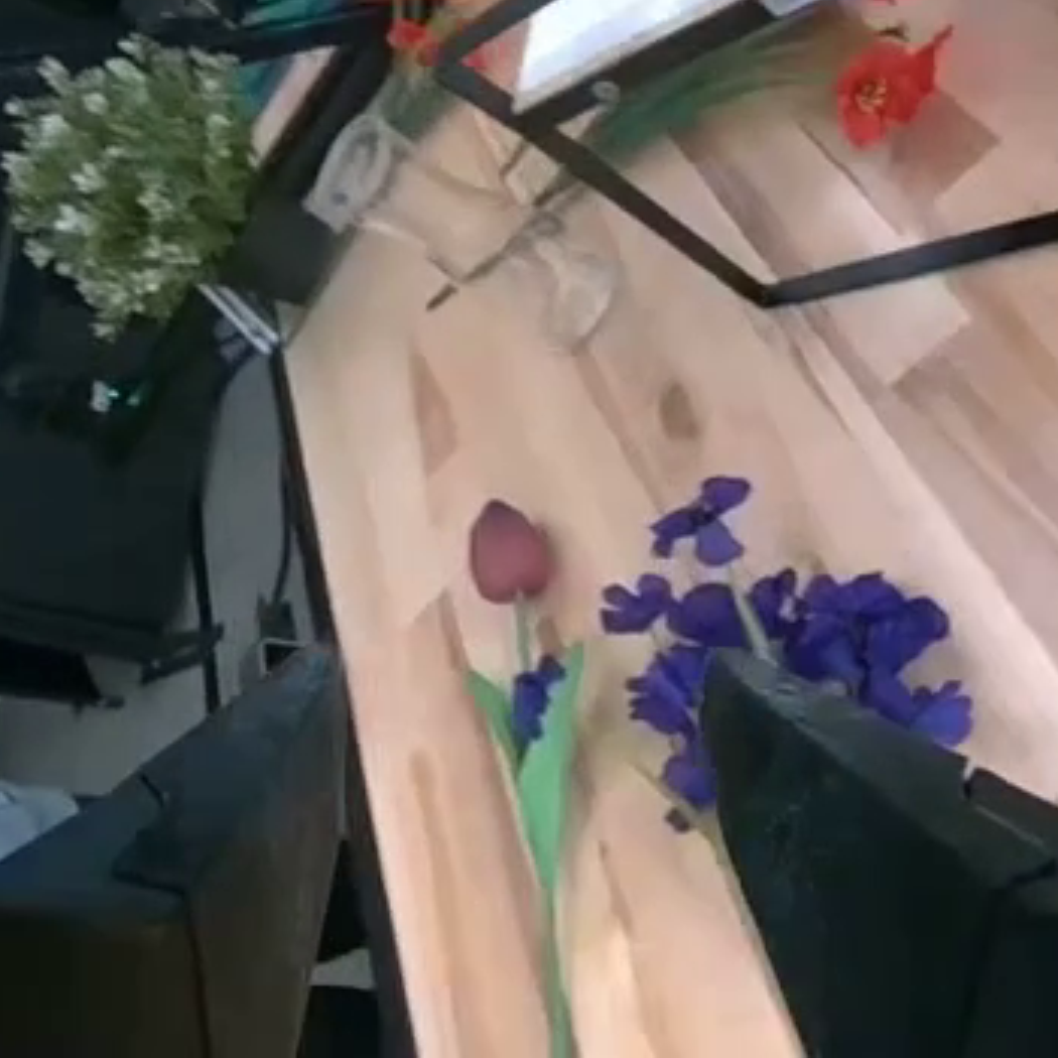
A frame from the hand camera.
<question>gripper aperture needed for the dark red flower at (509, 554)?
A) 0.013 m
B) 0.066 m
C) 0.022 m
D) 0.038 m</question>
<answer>D</answer>
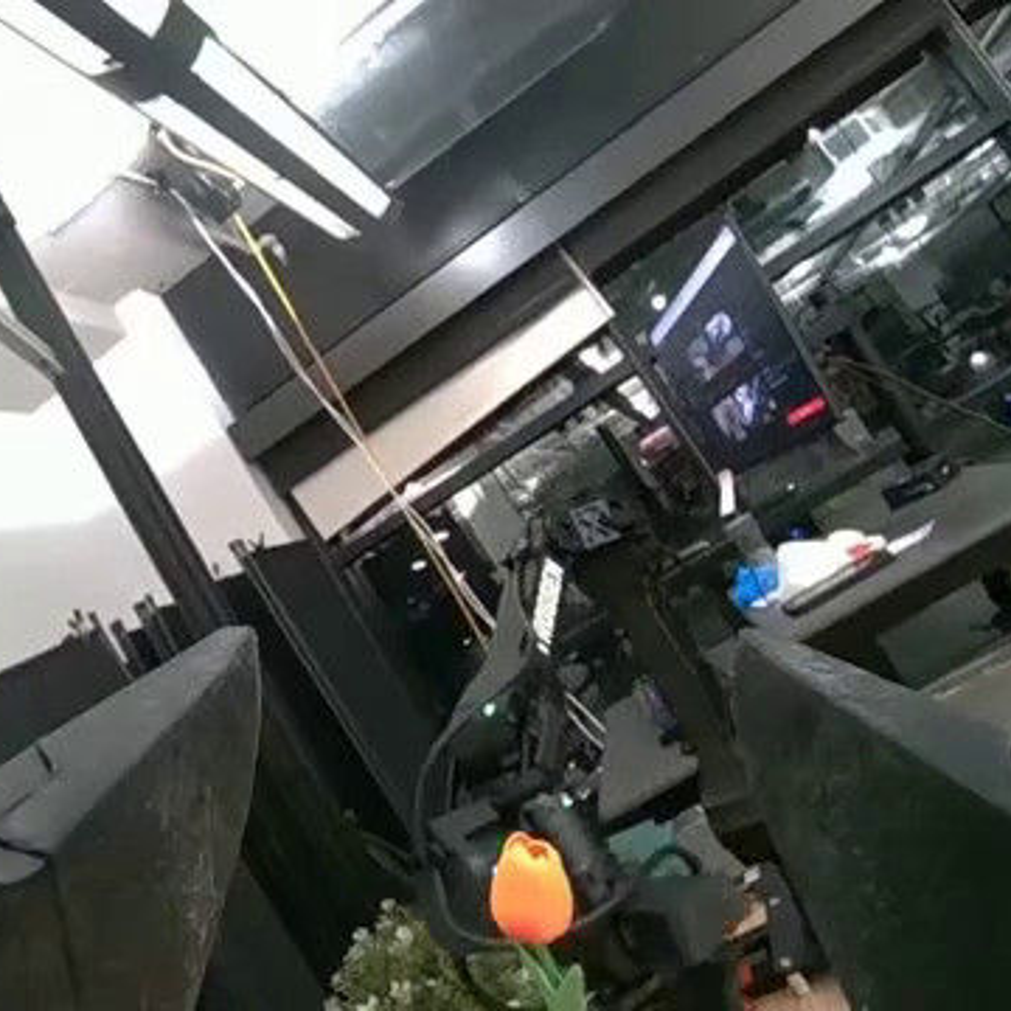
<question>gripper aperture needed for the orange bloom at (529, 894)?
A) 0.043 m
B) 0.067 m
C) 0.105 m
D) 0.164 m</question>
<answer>A</answer>
